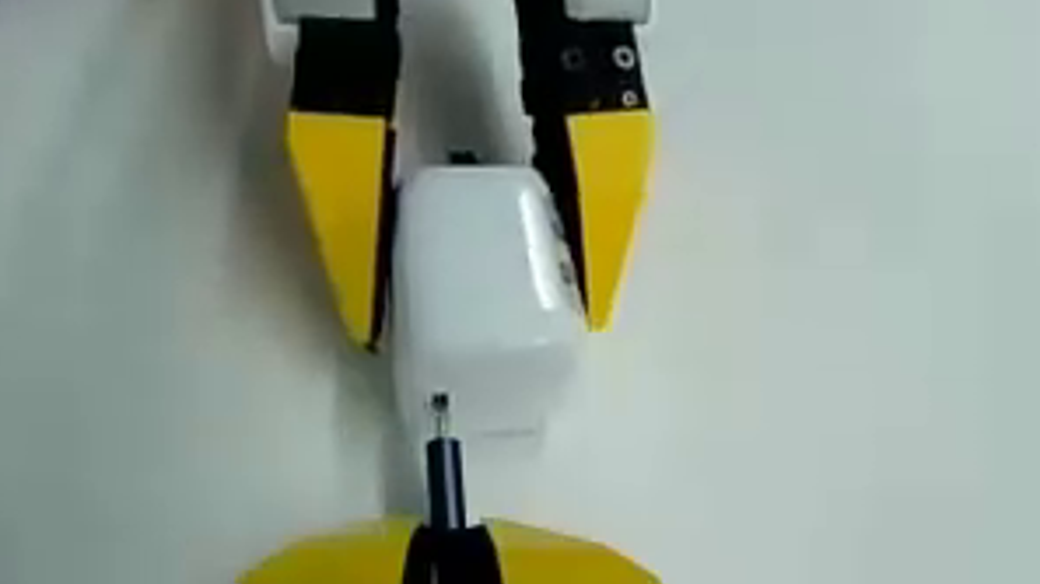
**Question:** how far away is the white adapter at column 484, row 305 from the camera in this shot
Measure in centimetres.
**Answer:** Approx. 13.9cm.

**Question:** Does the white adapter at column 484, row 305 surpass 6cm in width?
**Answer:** No.

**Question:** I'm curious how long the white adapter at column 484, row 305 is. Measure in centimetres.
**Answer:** Approx. 5.6cm.

